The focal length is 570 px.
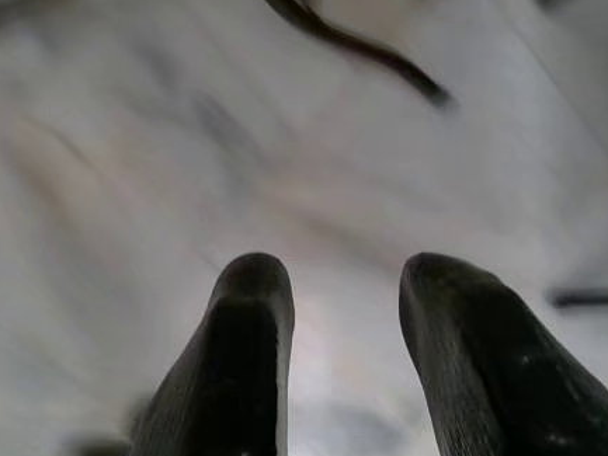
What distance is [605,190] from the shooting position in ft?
2.731

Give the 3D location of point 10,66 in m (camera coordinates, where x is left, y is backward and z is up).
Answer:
(0.410, -0.789, 0.225)

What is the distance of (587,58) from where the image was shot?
85.5cm

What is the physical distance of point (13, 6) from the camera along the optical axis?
0.803 m

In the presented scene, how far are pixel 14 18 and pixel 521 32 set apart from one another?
2.392 feet

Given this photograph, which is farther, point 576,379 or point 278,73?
point 278,73

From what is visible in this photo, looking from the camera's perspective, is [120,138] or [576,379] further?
[120,138]

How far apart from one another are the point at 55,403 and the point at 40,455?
0.182ft

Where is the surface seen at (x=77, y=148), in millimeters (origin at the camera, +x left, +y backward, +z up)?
(300, -754, 106)

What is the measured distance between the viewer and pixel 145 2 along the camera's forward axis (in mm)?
812

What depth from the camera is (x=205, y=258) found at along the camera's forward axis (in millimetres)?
712

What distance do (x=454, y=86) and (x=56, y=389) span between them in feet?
2.149

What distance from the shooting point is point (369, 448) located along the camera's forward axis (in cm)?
68.9

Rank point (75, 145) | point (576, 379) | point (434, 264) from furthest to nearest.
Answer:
point (75, 145) → point (434, 264) → point (576, 379)

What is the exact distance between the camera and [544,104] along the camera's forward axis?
0.840 meters

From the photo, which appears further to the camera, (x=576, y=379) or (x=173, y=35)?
(x=173, y=35)

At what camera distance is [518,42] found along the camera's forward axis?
84.7 cm

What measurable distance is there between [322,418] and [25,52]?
0.638 meters

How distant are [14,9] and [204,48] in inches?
10.92

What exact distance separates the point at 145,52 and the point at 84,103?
4.31 inches

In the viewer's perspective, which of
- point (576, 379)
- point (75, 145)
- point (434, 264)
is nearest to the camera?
point (576, 379)

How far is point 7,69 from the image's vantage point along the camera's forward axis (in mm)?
788

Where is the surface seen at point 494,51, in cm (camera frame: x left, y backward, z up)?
(-27.7, -84.2, 25.6)
